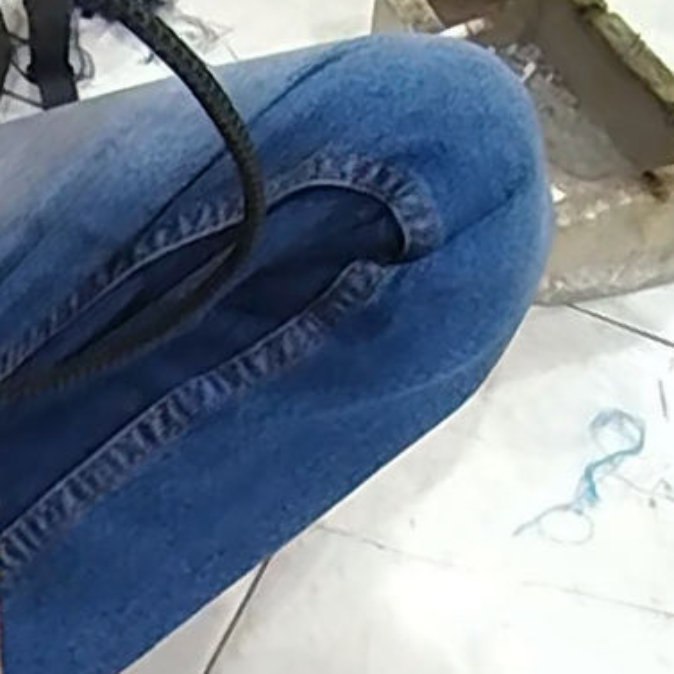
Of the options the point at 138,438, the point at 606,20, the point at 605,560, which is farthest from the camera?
the point at 606,20

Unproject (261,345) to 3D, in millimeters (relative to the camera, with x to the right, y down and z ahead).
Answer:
(-23, 3, 305)

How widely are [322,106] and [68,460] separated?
0.431 feet

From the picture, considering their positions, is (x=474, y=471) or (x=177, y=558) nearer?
(x=177, y=558)

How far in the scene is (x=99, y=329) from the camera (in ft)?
0.994

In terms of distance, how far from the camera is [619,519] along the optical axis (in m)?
0.502

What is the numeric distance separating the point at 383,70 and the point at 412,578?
0.250 m

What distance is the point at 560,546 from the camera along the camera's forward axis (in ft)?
1.610

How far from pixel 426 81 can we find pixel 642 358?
11.70 inches

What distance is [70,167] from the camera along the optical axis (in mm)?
324

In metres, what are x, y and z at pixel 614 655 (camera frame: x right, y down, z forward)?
(0.120, 0.140, 0.459)

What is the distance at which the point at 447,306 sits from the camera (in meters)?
0.312

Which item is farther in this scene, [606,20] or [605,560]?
[606,20]

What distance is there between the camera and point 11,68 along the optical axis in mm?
641

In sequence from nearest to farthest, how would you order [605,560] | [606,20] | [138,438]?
[138,438] < [605,560] < [606,20]

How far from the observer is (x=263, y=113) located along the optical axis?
0.316 m

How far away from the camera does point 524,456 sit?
1.686 feet

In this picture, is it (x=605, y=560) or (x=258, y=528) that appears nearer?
(x=258, y=528)

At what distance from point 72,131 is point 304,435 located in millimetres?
130

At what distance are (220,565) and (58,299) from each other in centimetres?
9.7

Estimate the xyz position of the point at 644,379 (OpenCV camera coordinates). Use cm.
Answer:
(16.0, 2.2, 54.9)

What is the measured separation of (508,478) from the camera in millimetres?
507

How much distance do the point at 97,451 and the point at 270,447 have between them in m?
0.053
